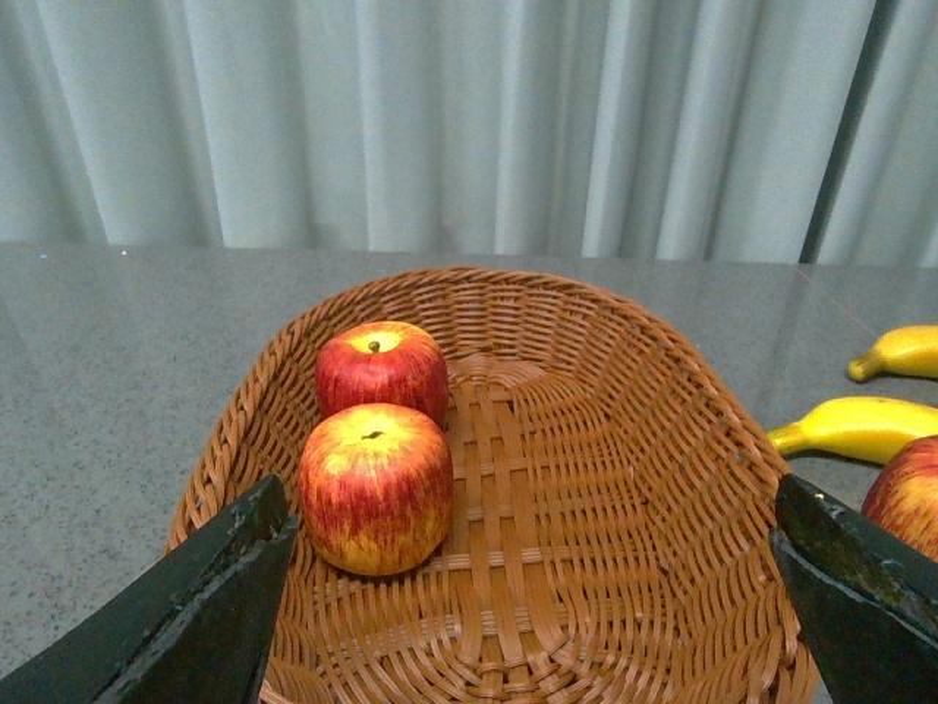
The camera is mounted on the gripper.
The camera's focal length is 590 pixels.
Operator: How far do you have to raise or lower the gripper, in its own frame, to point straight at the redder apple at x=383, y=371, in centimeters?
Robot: 7.9 cm down
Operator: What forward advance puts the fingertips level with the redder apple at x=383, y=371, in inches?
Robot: 6.6 in
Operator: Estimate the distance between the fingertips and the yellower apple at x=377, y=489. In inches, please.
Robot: 5.3 in
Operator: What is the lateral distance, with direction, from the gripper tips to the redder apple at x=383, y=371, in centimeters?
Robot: 5.0 cm left
